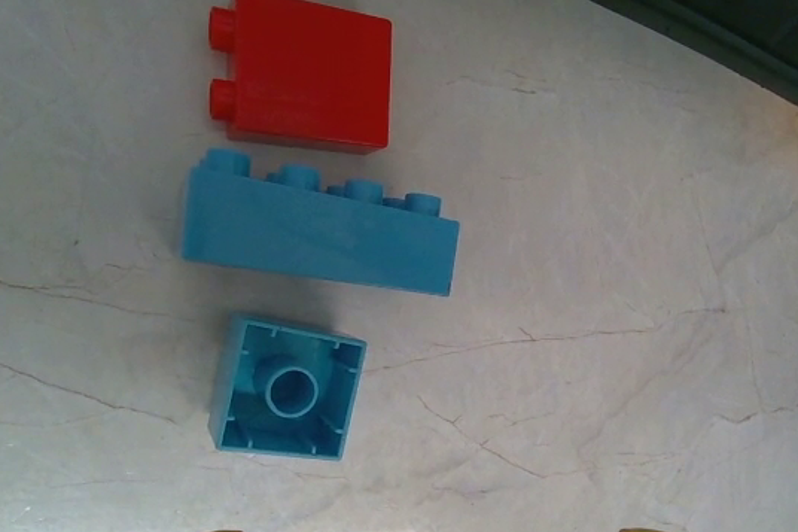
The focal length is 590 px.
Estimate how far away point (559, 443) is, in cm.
21.2
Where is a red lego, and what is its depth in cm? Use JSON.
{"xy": [310, 64], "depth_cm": 14.0}
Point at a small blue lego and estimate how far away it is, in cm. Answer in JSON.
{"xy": [288, 377], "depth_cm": 15.1}
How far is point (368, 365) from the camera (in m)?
0.175
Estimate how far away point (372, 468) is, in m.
0.181
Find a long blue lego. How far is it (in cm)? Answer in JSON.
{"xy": [347, 234], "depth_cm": 13.4}
